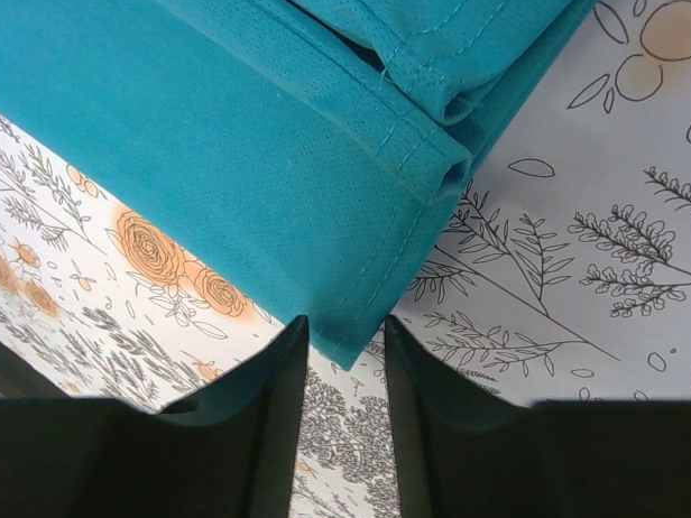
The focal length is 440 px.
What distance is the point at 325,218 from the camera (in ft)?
0.453

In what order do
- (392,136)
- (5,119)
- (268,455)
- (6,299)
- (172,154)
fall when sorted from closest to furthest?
(268,455) → (392,136) → (172,154) → (5,119) → (6,299)

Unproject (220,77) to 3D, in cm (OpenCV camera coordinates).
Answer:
(-3.8, -5.5, 13.5)

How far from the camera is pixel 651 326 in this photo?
0.121 metres

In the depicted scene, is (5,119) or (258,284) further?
(5,119)

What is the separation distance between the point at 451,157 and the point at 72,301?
0.874 feet

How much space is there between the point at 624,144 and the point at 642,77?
1.5 cm

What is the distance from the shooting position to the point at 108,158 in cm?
17.0

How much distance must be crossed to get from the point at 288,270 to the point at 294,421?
0.206ft

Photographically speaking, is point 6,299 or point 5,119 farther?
point 6,299

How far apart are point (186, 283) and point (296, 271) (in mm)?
82

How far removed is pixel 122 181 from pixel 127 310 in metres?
0.103

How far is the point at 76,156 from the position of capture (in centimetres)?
17.7

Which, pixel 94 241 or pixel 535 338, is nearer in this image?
pixel 535 338

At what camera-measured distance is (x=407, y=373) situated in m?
0.093

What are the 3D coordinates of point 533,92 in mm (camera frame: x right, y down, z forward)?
(45, -40, 106)

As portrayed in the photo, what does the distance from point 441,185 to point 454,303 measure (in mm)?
60

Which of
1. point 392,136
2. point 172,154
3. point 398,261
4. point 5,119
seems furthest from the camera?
point 5,119

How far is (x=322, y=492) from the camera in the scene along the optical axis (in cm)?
25.6

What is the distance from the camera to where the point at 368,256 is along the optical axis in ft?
0.448

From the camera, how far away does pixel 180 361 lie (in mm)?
250

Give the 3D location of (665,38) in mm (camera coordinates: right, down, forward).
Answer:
(66, -46, 90)

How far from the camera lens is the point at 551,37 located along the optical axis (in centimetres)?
9.3
